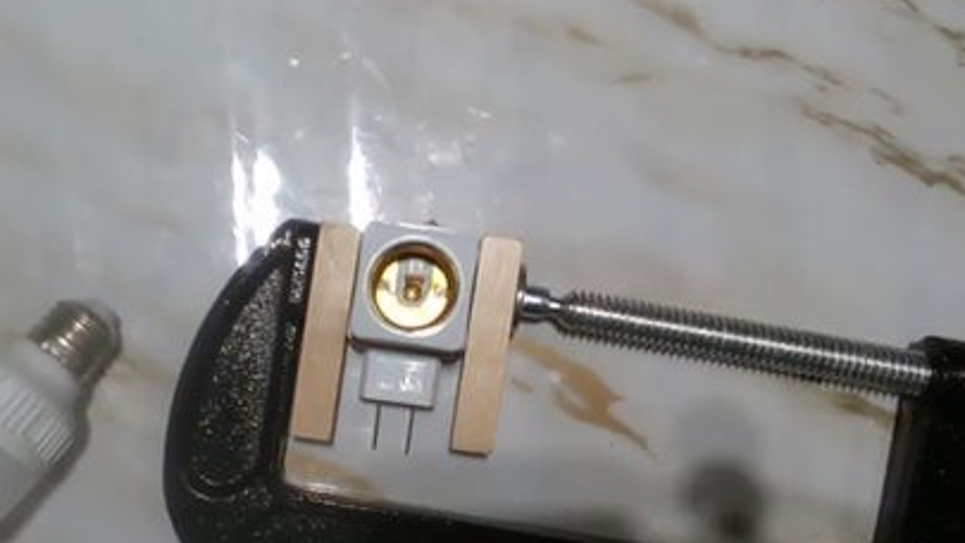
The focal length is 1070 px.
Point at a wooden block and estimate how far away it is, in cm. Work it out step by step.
Location: (325, 339)
Edge pixels: (311, 438), (340, 224)
Apparent span = sqrt((340 - 311)**2 + (438 - 224)**2) = 216 px
Physical span ~ 7.5 cm
Depth = focal length * physical span / apparent span = 1070 * 7.5 / 216 = 37.2 cm
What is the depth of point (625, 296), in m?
0.393
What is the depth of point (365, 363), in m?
0.379
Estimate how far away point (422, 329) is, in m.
0.364
